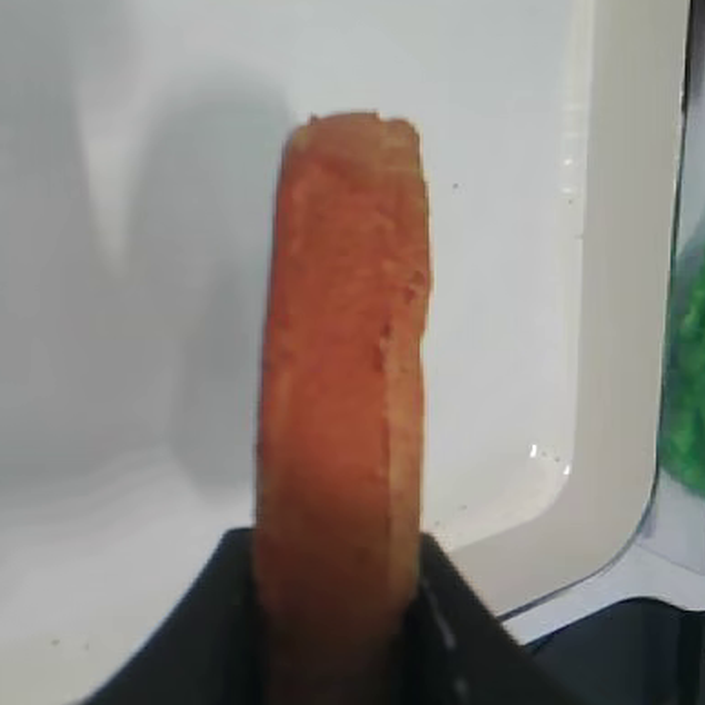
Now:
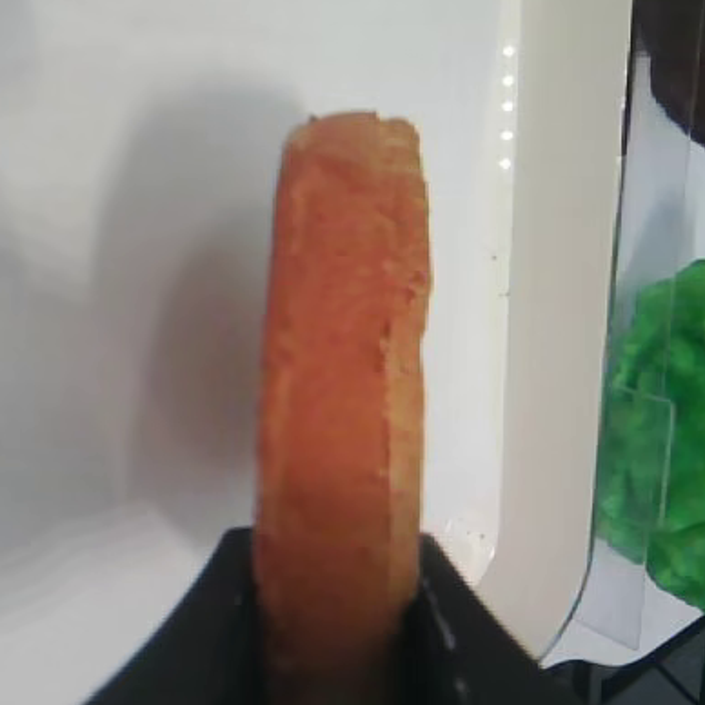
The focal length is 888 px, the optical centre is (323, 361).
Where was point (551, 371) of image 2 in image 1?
[621, 303]
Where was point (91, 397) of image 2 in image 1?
[230, 287]
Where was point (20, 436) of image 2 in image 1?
[176, 314]
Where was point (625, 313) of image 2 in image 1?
[695, 262]
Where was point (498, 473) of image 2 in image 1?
[573, 399]
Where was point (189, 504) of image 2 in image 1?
hidden
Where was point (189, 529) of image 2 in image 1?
hidden
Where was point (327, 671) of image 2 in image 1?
moved
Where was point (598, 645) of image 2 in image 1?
[672, 583]
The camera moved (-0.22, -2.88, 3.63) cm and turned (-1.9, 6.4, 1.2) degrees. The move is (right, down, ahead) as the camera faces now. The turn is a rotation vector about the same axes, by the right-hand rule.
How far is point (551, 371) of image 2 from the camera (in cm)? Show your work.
In image 1: (621, 303)
Lens distortion: small
Without the rotation = (621, 303) rotated by (1.9, -6.4, -1.2) degrees = (513, 270)
Disparity in y = 270 − 371 = -101 px
Pixels from centre = 270 − 361 = -91 px
Depth = (focal length × move down − pixels from centre × move ahead) ÷ disparity = (888 × (-2.88) − (-91) × 3.63) ÷ (-101) = (-2557.44 − (-330.33)) ÷ (-101) = -2227.11 ÷ (-101) = 22.1 cm
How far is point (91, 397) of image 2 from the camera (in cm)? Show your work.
In image 1: (230, 287)
Lens distortion: small
Without the rotation = (230, 287) rotated by (1.9, -6.4, -1.2) degrees = (126, 259)
Disparity in y = 259 − 397 = -138 px
Pixels from centre = 259 − 361 = -102 px
Depth = (focal length × move down − pixels from centre × move ahead) ÷ disparity = (888 × (-2.88) − (-102) × 3.63) ÷ (-138) = (-2557.44 − (-370.26)) ÷ (-138) = -2187.18 ÷ (-138) = 15.8 cm
